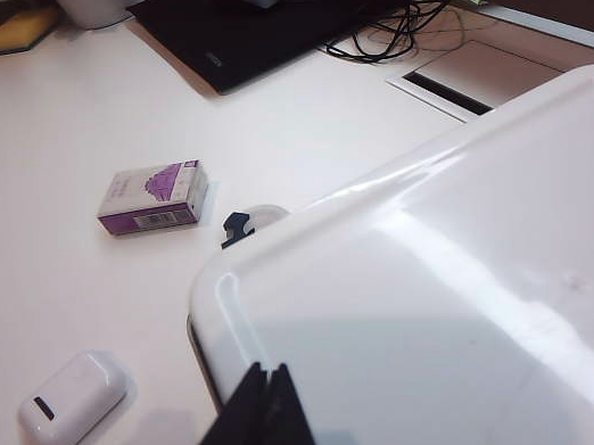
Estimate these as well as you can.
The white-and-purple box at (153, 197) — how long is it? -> 3.3 inches
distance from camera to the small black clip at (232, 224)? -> 14.9 inches
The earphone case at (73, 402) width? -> 1.5 inches
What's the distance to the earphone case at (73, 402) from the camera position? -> 11.4 inches
